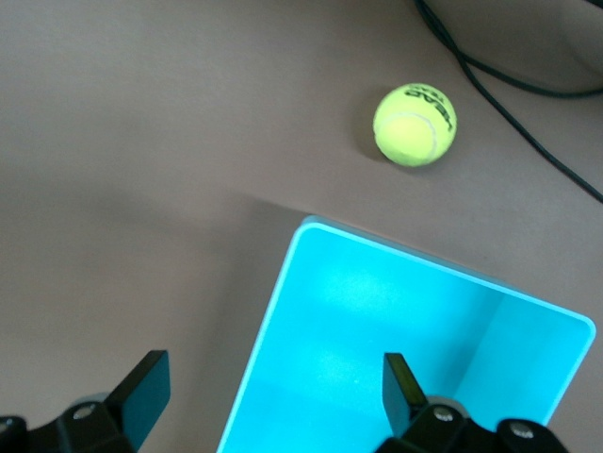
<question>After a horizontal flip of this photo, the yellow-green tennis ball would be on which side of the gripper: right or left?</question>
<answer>left</answer>
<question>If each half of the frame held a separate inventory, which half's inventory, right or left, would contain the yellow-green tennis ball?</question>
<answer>right</answer>
